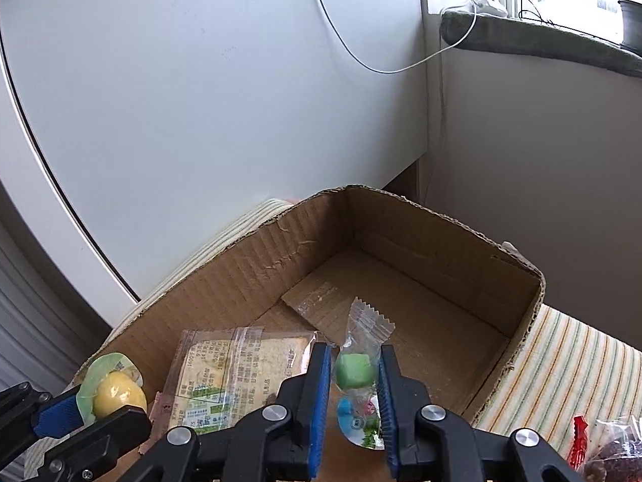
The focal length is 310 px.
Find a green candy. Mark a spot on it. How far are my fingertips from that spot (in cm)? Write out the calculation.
Where the fingertips would meet: at (351, 360), depth: about 12.9 cm
Green candy: at (354, 371), depth: about 10.5 cm
Forward = object depth - fingertip depth = 10.5 - 12.9 = -2.4 cm
Right of the fingertips: about 0.1 cm
Down from the fingertips: about -0.3 cm
Distance = sqrt(forward^2 + right^2 + down^2) = sqrt((-2.4)^2 + 0.1^2 + (-0.3)^2) = 2.4 cm
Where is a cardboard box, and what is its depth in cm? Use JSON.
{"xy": [461, 300], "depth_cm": 20.5}
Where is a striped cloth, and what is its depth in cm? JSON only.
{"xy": [570, 369], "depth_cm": 16.4}
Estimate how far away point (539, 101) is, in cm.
41.1
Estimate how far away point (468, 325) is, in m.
0.20
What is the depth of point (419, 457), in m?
0.07
